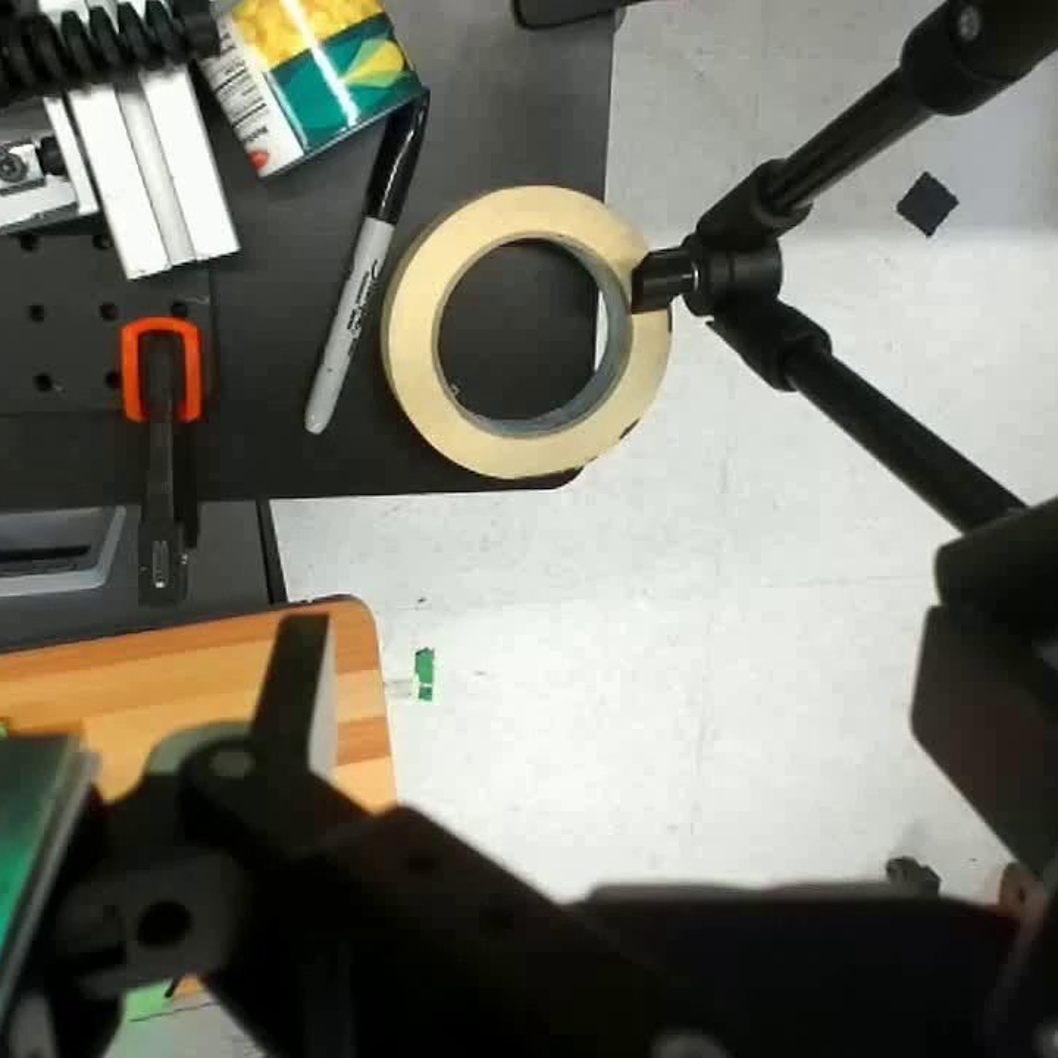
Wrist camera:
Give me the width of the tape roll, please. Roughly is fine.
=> 10 cm
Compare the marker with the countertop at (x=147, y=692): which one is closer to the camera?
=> the marker
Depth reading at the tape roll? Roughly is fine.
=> 39 cm
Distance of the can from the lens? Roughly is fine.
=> 35 cm
